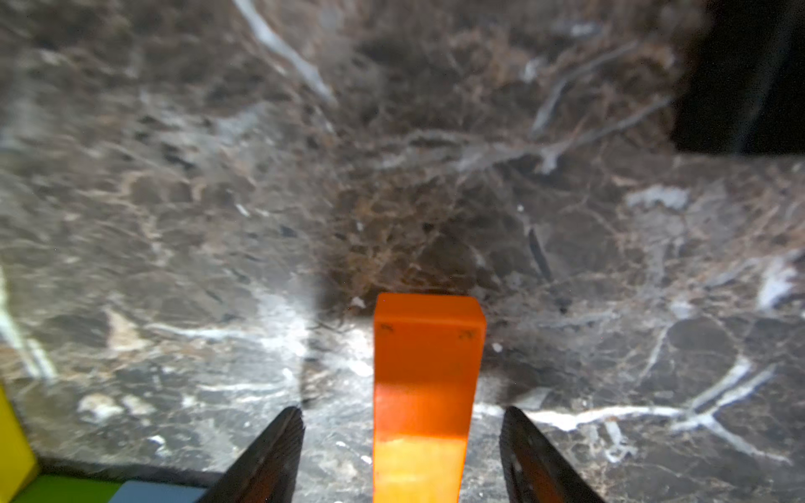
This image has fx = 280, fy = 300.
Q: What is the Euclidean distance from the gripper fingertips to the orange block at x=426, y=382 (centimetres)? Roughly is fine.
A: 3 centimetres
